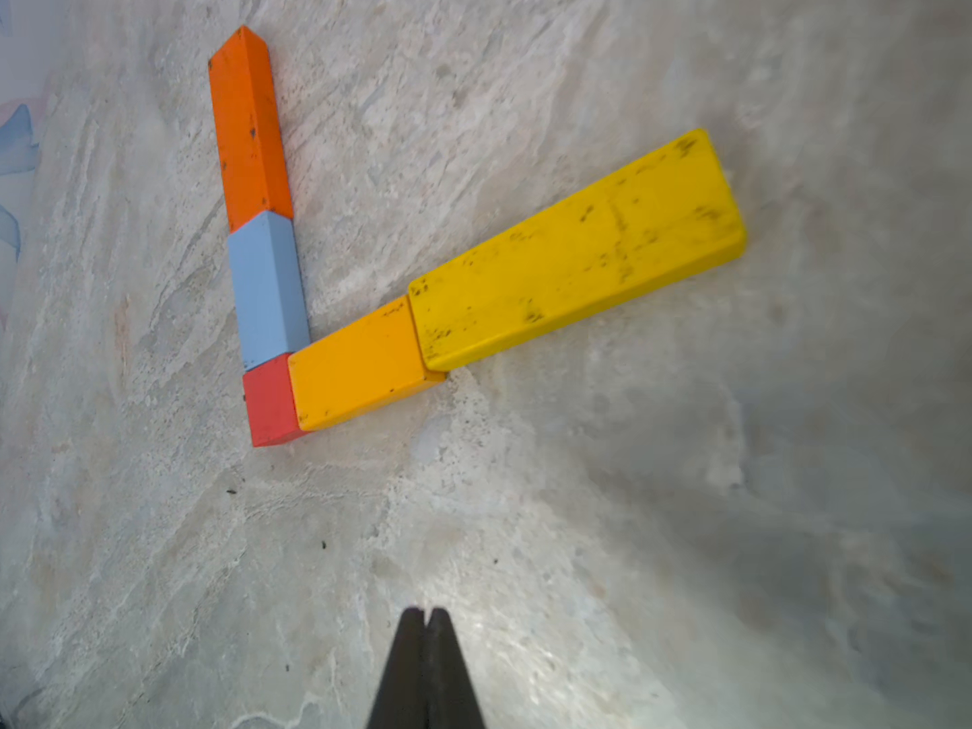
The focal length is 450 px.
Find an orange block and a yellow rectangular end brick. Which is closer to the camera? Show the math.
Orange block: pixel (254, 176), depth ≈ 19.9 cm
Yellow rectangular end brick: pixel (649, 226), depth ≈ 11.6 cm
Compare the depths: 11.6 < 19.9
Closer to the camera: yellow rectangular end brick
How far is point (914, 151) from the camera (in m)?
0.102
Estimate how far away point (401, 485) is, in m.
0.169
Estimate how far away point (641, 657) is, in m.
0.124
